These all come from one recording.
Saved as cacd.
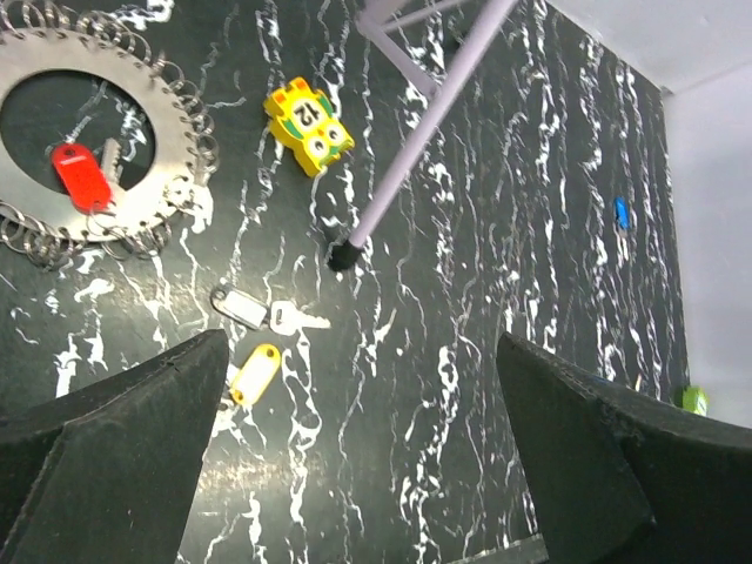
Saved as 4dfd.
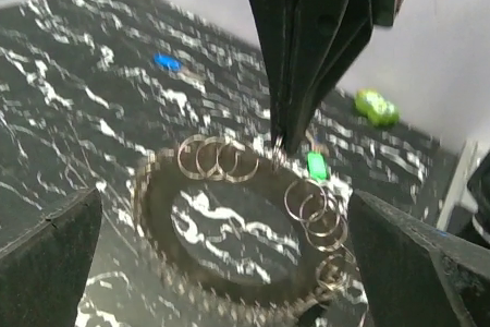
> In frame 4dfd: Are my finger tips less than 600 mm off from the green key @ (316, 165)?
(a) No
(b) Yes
(b) Yes
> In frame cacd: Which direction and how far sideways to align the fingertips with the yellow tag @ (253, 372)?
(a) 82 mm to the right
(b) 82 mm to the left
(b) 82 mm to the left
